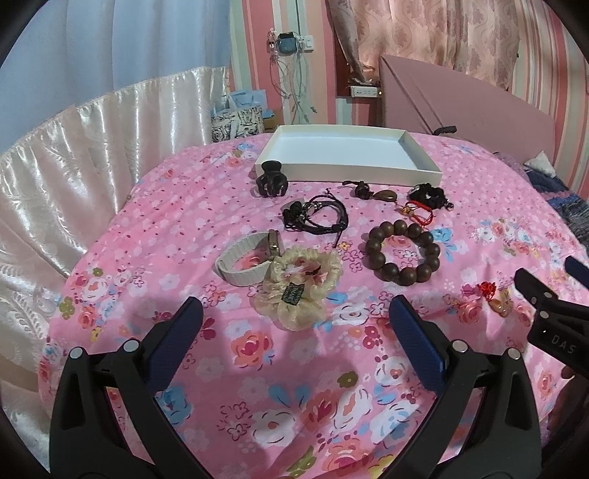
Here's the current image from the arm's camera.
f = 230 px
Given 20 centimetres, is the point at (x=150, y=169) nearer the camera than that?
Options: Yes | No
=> No
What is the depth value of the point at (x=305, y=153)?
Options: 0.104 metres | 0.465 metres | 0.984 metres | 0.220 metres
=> 0.465 metres
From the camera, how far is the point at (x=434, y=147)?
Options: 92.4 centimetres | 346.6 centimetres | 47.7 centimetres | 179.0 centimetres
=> 47.7 centimetres
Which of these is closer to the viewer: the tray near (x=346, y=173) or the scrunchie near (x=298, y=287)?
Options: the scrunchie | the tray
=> the scrunchie
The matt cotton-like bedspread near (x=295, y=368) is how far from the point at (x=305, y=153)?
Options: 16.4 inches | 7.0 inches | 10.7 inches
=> 16.4 inches
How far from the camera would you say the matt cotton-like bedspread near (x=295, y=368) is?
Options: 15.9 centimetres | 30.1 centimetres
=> 15.9 centimetres
